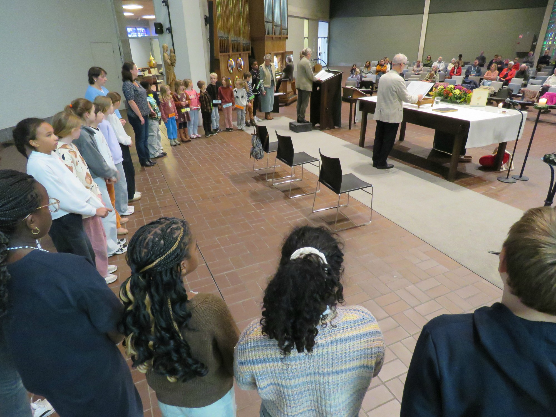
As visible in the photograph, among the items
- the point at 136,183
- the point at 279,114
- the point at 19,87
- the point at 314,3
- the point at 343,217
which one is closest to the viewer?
the point at 343,217

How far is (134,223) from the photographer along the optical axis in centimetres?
425

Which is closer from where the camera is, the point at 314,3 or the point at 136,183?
the point at 136,183

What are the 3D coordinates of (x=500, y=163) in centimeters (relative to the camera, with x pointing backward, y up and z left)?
(-563, 74, -370)

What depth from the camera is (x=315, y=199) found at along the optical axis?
451 cm

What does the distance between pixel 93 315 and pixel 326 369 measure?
0.85m

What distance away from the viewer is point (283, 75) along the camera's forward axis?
11562mm

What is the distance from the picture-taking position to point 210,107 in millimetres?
7879

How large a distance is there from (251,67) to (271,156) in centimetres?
577

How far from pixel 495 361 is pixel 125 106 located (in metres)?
13.5

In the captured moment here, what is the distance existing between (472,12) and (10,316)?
22.5 m

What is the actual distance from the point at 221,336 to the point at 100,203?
76.5 inches

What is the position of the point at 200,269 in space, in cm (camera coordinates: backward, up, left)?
(-339, -61, 77)

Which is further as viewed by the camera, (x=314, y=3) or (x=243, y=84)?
(x=314, y=3)

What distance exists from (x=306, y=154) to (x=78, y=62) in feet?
28.9

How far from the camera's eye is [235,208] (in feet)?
15.1

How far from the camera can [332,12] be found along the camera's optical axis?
22.0 m

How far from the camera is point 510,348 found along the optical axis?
30.0 inches

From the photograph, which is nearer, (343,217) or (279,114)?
(343,217)

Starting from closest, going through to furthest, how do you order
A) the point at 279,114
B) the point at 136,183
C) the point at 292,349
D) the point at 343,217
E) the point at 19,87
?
the point at 292,349
the point at 343,217
the point at 136,183
the point at 19,87
the point at 279,114

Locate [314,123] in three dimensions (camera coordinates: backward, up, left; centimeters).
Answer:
(-868, 219, -93)

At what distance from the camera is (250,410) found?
2.06 metres

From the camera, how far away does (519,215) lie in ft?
13.6
